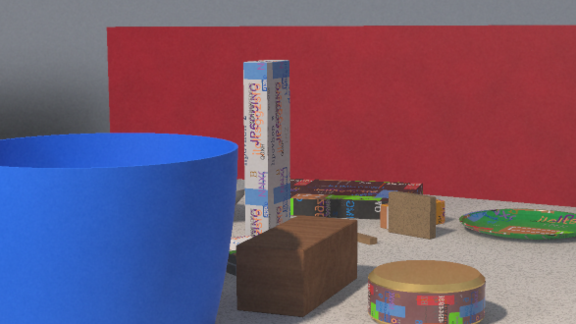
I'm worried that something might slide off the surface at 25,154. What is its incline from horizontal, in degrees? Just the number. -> 88
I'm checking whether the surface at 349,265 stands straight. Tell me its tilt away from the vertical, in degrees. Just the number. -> 0
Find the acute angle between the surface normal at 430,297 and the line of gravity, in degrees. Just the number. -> 90
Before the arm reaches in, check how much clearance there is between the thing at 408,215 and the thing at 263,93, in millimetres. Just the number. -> 103
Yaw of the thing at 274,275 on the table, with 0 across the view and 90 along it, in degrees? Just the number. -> 68
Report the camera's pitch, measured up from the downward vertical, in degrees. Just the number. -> 82
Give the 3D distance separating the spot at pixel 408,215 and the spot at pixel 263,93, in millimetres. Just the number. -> 197
